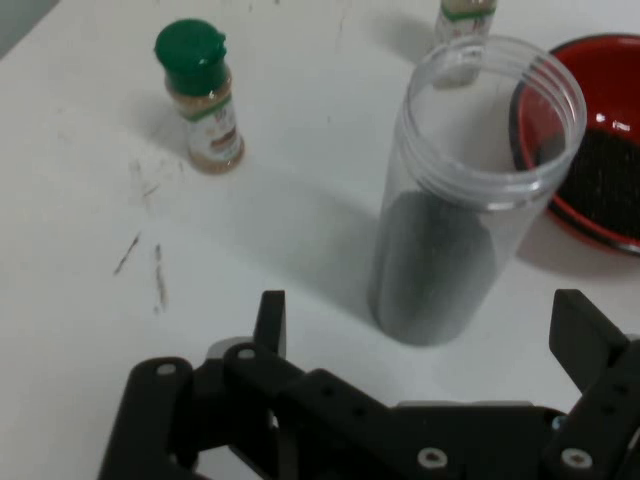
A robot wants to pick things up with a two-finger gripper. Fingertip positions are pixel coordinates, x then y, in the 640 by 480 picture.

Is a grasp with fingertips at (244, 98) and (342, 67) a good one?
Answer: No

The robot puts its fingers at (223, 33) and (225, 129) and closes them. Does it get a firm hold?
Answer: Yes

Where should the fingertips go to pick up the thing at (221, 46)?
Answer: [[147, 94], [251, 70]]

